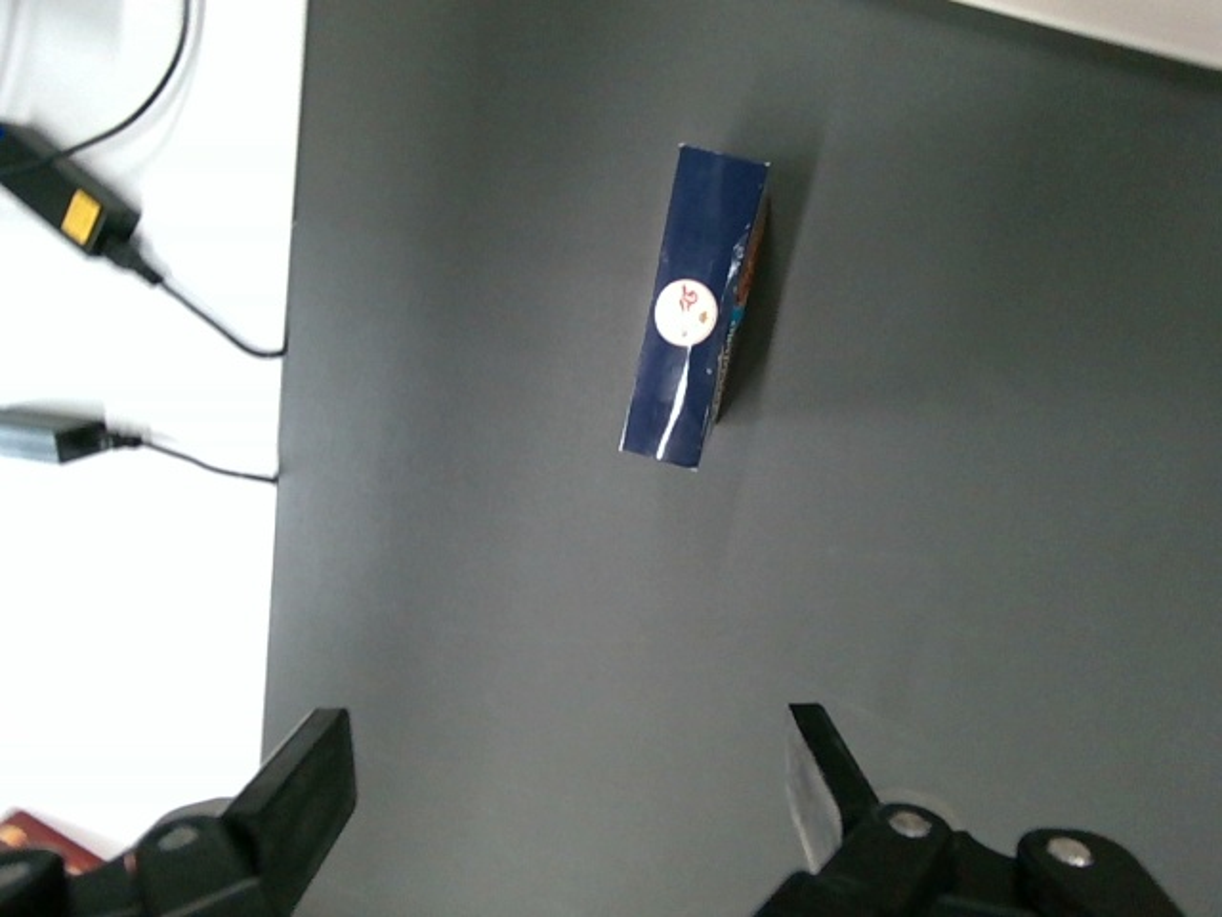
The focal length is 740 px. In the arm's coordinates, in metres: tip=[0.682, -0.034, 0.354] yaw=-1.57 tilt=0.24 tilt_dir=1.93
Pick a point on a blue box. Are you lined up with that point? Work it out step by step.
Blue box: at (718, 195)
Going straight down, the gripper lands at: (688, 465)
Error right in the picture ≈ 0.013 m
Error up in the picture ≈ 0.127 m
Picture right, in the arm's axes = (cos(yaw), sin(yaw)) = (cos(-1.57), sin(-1.57)) = (0.001, -1.000)
Picture up, in the arm's axes = (-sin(yaw), cos(yaw)) = (1.000, 0.001)
Move = error right · picture right + error up · picture up = 0.013 · (0.001, -1.000) + 0.127 · (1.000, 0.001) = (0.127, -0.013) m
Target = tip + move = (0.682, -0.034) + (0.127, -0.013) = (0.809, -0.047) m
Distance to move = √(0.127² + (-0.013)²) = 0.128 m
Lined up (within 0.02 m)? 0.128 ≥ 0.02, so no
